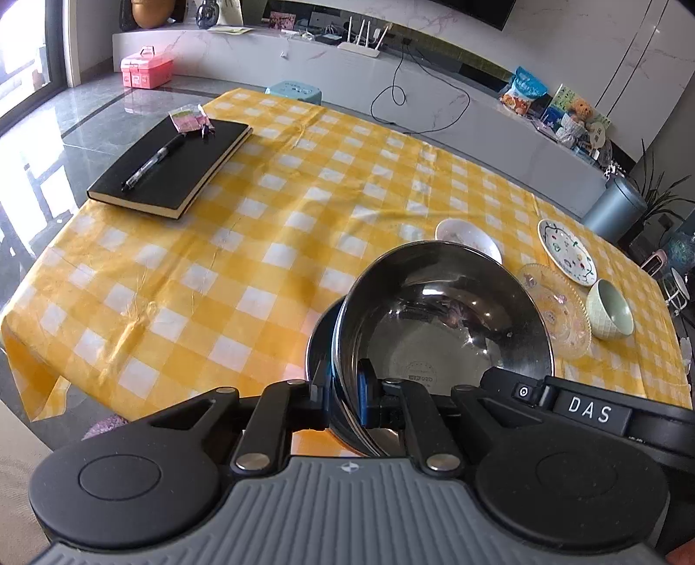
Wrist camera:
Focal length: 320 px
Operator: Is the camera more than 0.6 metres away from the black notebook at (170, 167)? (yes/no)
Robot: no
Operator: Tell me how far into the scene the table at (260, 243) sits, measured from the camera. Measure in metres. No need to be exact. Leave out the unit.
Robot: 0.32
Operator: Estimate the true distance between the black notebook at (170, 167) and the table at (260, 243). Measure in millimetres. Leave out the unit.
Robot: 155
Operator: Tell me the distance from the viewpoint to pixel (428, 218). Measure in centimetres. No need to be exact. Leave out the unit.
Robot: 41
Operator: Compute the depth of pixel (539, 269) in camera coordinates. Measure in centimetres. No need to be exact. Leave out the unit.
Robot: 40
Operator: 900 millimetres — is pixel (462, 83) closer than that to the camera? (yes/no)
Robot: no
